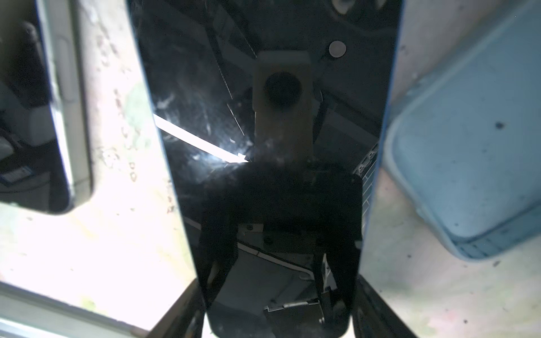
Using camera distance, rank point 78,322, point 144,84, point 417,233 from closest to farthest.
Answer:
point 144,84
point 417,233
point 78,322

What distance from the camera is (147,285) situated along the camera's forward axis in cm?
9.7

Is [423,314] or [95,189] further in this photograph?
[423,314]

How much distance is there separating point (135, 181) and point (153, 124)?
2.4 cm

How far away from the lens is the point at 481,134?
0.068m

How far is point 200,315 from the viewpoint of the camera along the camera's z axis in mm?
70

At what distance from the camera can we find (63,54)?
59mm

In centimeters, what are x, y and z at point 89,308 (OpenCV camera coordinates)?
(-10.2, 6.8, 10.4)

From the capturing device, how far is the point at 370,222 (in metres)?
0.082

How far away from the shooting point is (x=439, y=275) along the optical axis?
0.306 feet

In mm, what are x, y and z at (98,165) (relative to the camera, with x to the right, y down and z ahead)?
(-68, -4, 74)

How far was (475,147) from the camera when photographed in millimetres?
70

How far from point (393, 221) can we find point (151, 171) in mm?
102

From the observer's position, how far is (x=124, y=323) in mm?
110

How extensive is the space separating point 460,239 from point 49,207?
170 mm

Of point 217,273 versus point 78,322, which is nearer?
point 217,273

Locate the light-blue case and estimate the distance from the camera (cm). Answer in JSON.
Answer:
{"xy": [468, 161], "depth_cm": 7.2}
